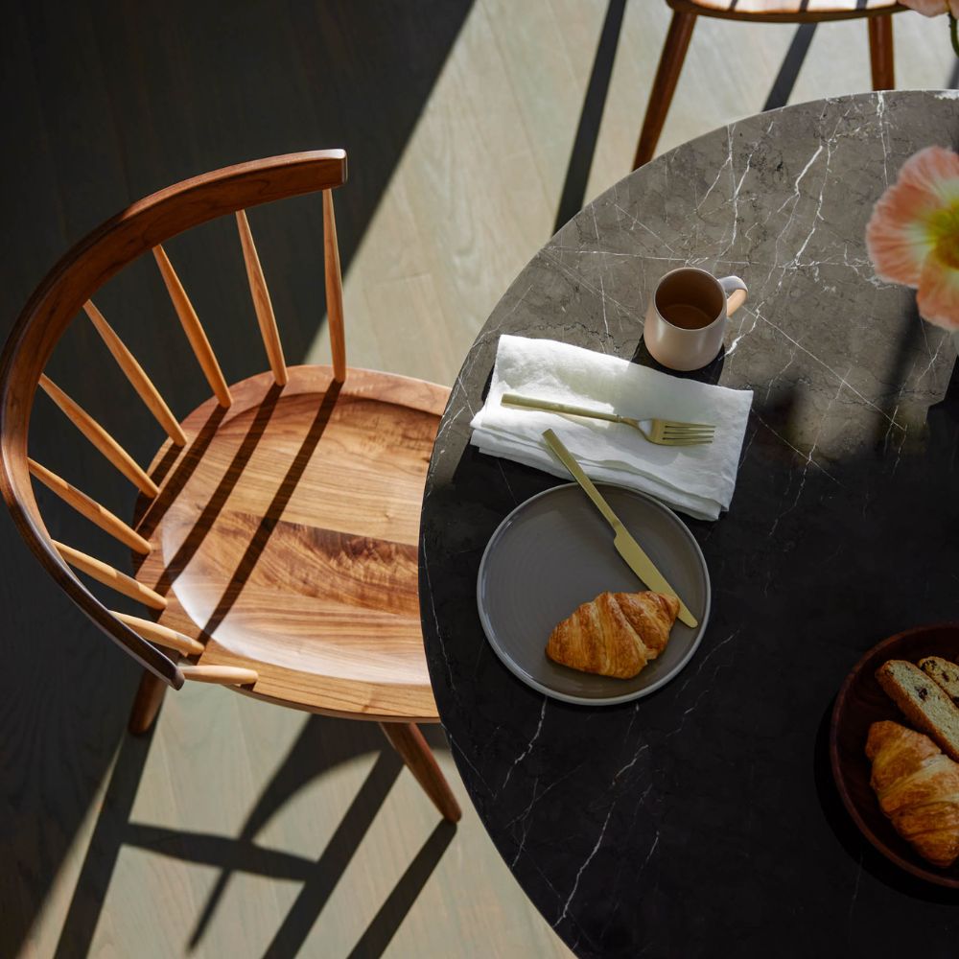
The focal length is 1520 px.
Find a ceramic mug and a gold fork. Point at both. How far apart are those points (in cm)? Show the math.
Ceramic mug: pixel (690, 316), depth ≈ 144.1 cm
Gold fork: pixel (652, 433), depth ≈ 141.5 cm
Difference in the image plane ≈ 11.8 cm
Depth difference = 144.1 - 141.5 = 2.6 cm
Distance = √(difference in the image plane² + depth difference²) = √(11.8² + 2.6²) = 12.1 cm
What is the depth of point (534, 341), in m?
1.450
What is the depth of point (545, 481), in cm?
141.5
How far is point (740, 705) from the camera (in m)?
1.333
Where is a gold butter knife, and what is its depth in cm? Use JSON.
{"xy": [619, 531], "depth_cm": 138.1}
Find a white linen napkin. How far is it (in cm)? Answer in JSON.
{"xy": [614, 440], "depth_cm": 141.9}
